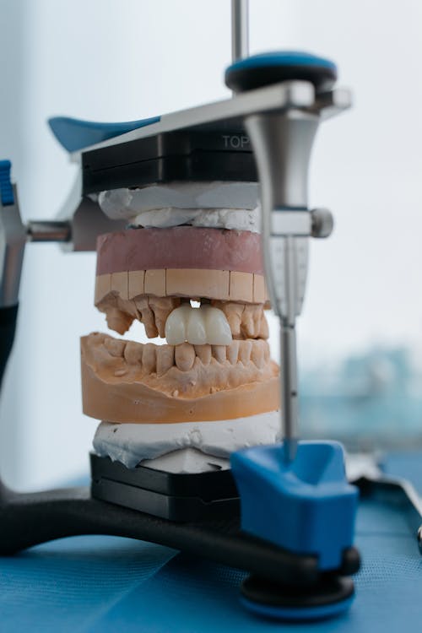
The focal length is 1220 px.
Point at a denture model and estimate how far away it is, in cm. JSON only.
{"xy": [197, 332], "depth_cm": 45.1}
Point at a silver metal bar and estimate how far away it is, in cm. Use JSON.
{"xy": [235, 110], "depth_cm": 39.7}
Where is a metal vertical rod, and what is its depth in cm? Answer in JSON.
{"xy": [289, 390], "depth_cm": 39.4}
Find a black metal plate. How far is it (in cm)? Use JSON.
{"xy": [171, 159], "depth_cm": 43.8}
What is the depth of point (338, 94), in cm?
39.1
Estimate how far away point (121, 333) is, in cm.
49.1
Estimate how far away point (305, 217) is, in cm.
39.3
